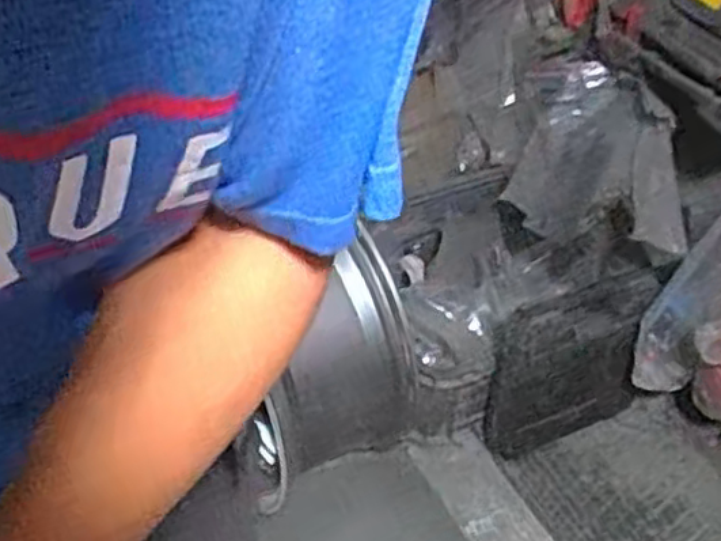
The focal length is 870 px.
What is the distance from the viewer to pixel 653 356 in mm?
1357

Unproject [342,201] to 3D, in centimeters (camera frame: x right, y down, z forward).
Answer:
(-0.6, -2.3, 31.0)

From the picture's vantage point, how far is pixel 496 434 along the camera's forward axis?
147.8 centimetres

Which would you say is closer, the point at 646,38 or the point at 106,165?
the point at 106,165

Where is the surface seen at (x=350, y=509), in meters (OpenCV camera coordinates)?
(-0.015, 0.369, 1.307)

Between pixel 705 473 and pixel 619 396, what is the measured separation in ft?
0.705

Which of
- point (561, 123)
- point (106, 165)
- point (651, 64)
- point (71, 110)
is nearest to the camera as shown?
point (71, 110)

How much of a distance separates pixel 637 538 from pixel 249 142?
127.0 cm

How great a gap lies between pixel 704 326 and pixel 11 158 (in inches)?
47.91

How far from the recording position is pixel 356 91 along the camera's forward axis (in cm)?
27.0

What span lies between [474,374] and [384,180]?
3.685 feet

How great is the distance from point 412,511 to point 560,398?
1.081 feet

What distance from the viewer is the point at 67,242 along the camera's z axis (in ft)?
0.923

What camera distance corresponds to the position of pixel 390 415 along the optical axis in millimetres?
1155

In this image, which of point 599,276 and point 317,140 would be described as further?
point 599,276

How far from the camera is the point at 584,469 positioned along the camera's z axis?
4.785 feet

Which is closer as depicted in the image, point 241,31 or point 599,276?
point 241,31

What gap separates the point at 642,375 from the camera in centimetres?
138.3

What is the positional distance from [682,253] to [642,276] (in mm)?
88

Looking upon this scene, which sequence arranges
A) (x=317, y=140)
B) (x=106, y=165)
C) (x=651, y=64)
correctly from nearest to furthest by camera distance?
1. (x=106, y=165)
2. (x=317, y=140)
3. (x=651, y=64)

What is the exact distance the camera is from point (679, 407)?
5.126 ft

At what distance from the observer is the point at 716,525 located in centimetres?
139.9

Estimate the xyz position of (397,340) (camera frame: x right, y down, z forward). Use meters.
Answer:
(0.050, 0.099, 1.178)
